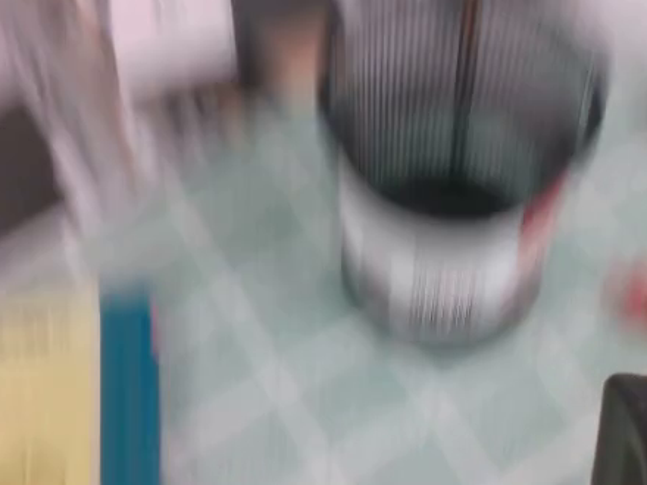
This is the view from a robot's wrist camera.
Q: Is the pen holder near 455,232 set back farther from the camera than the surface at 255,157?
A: no
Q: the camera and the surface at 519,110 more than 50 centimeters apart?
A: no
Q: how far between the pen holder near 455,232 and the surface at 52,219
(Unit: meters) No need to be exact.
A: ~0.20 meters
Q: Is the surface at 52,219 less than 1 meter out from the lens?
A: yes
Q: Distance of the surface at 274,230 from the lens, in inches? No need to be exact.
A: ~16 inches
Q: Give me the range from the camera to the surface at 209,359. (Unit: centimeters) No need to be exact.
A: ~38 centimeters
